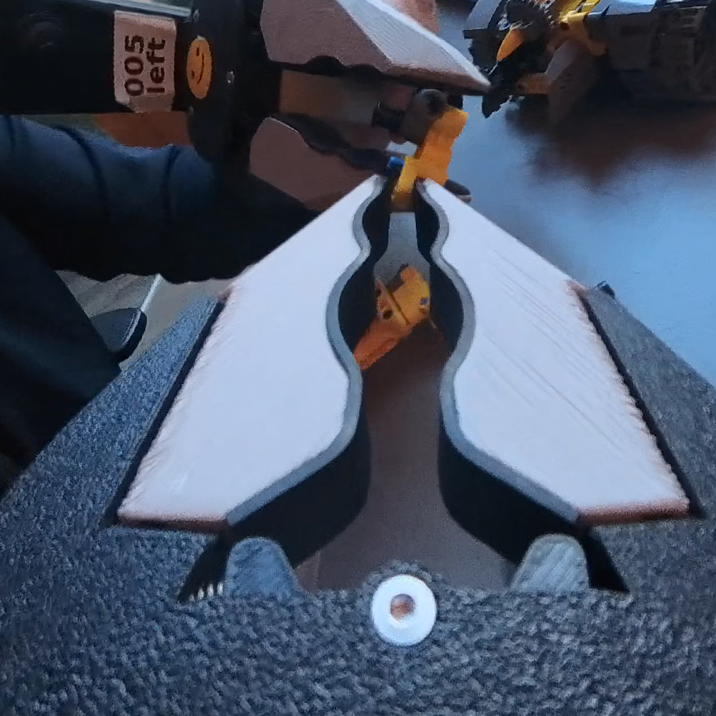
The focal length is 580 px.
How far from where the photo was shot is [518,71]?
10.76 inches

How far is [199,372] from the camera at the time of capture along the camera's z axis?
8.5 cm

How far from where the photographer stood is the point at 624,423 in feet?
0.245

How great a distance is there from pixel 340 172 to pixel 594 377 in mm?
119

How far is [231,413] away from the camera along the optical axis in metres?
0.079

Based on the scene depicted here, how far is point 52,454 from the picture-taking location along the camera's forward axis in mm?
77

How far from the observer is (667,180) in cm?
23.2

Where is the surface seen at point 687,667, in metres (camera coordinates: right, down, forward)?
(0.028, 0.025, 0.052)

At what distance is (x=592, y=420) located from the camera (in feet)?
0.248

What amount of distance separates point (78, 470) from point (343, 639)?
3.9 centimetres

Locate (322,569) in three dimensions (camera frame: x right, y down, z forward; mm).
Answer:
(-12, 77, 247)

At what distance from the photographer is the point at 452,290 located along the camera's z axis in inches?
3.88

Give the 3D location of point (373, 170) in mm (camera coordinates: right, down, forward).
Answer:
(5, -57, 162)

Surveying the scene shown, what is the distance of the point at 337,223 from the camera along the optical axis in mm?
113

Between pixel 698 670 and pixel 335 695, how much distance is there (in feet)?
0.098
